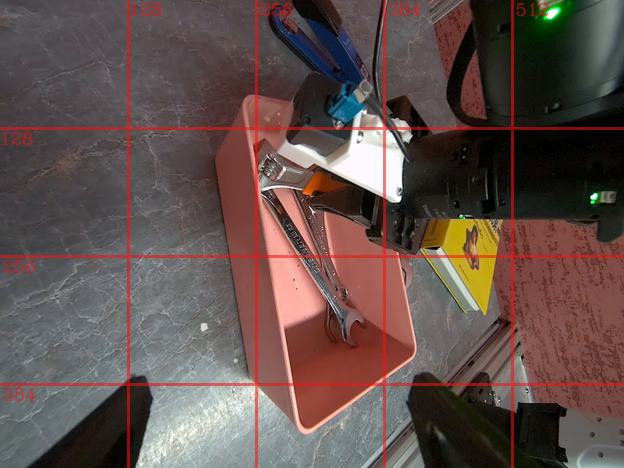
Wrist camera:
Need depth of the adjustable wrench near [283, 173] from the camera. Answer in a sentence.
The adjustable wrench near [283, 173] sits about 26.7 centimetres away.

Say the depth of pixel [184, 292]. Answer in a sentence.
I'd estimate 22.6 centimetres.

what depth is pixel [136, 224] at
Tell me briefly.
Close to 20.8 centimetres.

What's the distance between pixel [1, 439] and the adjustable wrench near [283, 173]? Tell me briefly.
26.6 centimetres

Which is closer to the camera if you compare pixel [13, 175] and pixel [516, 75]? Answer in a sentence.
Pixel [516, 75] is nearer the lens.

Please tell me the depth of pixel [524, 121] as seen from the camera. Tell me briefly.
Depth: 14.6 centimetres.

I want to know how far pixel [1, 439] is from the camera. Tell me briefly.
Depth: 14.4 centimetres.

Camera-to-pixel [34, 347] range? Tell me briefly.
Close to 15.9 centimetres.

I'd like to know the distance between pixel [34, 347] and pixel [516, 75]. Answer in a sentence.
I get 31.0 centimetres.

